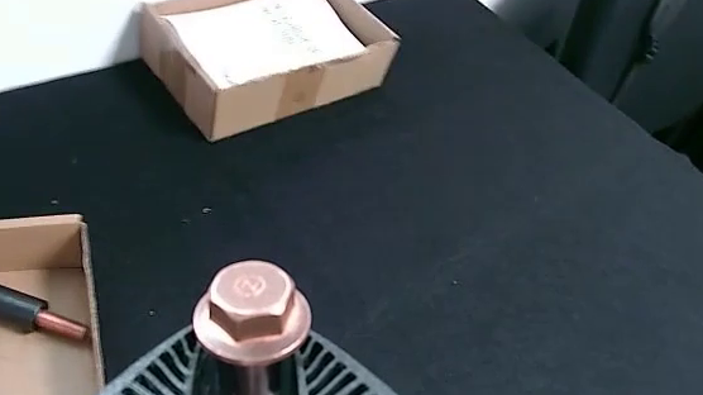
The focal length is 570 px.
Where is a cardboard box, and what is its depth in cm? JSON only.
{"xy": [224, 113], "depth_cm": 47.1}
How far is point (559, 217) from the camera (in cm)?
50.1
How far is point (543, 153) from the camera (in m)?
0.55
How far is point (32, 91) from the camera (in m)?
0.50
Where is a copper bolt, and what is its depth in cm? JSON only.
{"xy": [252, 317], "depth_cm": 11.0}
